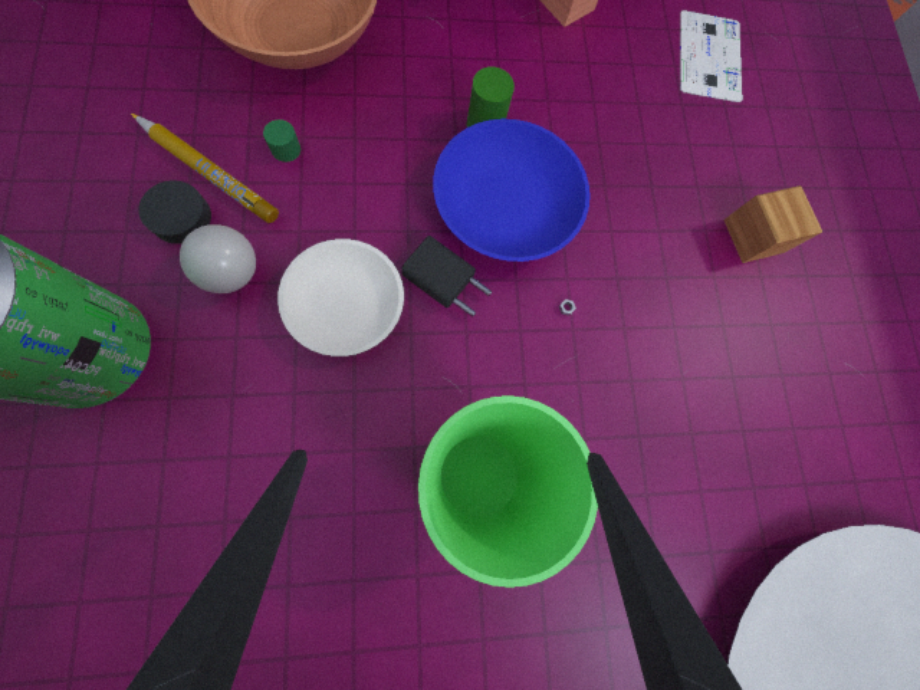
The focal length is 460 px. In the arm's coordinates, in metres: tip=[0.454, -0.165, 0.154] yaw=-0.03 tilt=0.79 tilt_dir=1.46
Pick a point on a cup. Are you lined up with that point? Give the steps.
Cup: pixel (508, 492)
Going straight down, the gripper lands at: (437, 455)
Offset right in the image: about 0.049 m
Offset up in the image: about -0.023 m
Image right, in the arm's axes = (cos(yaw), sin(yaw)) = (cos(-0.03), sin(-0.03)) = (1.000, -0.030)
Image up, in the arm's axes = (-sin(yaw), cos(yaw)) = (0.030, 1.000)
Move = offset right * image right + offset up * image up = 0.049 * (1.000, -0.030) + (-0.023) * (0.030, 1.000) = (0.048, -0.024) m
Goal = tip + move = (0.454, -0.165) + (0.048, -0.024) = (0.502, -0.189) m
Distance to move = sqrt(0.048^2 + (-0.024)^2) = 0.054 m
Lined up (within 0.02 m)? 0.054 >= 0.02, so no
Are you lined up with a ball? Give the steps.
Ball: pixel (217, 259)
Going straight down, the gripper lands at: (437, 455)
Offset right in the image: about -0.131 m
Offset up in the image: about 0.110 m
Image right, in the arm's axes = (cos(yaw), sin(yaw)) = (cos(-0.03), sin(-0.03)) = (1.000, -0.030)
Image up, in the arm's axes = (-sin(yaw), cos(yaw)) = (0.030, 1.000)
Move = offset right * image right + offset up * image up = -0.131 * (1.000, -0.030) + 0.110 * (0.030, 1.000) = (-0.128, 0.114) m
Goal = tip + move = (0.454, -0.165) + (-0.128, 0.114) = (0.326, -0.051) m
Distance to move = sqrt((-0.128)^2 + 0.114^2) = 0.171 m
Lined up (within 0.02 m)? 0.171 >= 0.02, so no
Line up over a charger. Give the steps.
Charger: pixel (440, 273)
Going straight down, the gripper lands at: (437, 455)
Offset right in the image: about 0.001 m
Offset up in the image: about 0.117 m
Image right, in the arm's axes = (cos(yaw), sin(yaw)) = (cos(-0.03), sin(-0.03)) = (1.000, -0.030)
Image up, in the arm's axes = (-sin(yaw), cos(yaw)) = (0.030, 1.000)
Move = offset right * image right + offset up * image up = 0.001 * (1.000, -0.030) + 0.117 * (0.030, 1.000) = (0.005, 0.117) m
Goal = tip + move = (0.454, -0.165) + (0.005, 0.117) = (0.459, -0.048) m
Distance to move = sqrt(0.005^2 + 0.117^2) = 0.117 m
Lined up to begin with (within 0.02 m)? 0.117 >= 0.02, so no
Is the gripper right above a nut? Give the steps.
Nut: pixel (571, 306)
Going straight down, the gripper lands at: (437, 455)
Offset right in the image: about 0.096 m
Offset up in the image: about 0.104 m
Image right, in the arm's axes = (cos(yaw), sin(yaw)) = (cos(-0.03), sin(-0.03)) = (1.000, -0.030)
Image up, in the arm's axes = (-sin(yaw), cos(yaw)) = (0.030, 1.000)
Move = offset right * image right + offset up * image up = 0.096 * (1.000, -0.030) + 0.104 * (0.030, 1.000) = (0.099, 0.101) m
Goal = tip + move = (0.454, -0.165) + (0.099, 0.101) = (0.553, -0.064) m
Distance to move = sqrt(0.099^2 + 0.101^2) = 0.141 m
Lined up (within 0.02 m)? 0.141 >= 0.02, so no
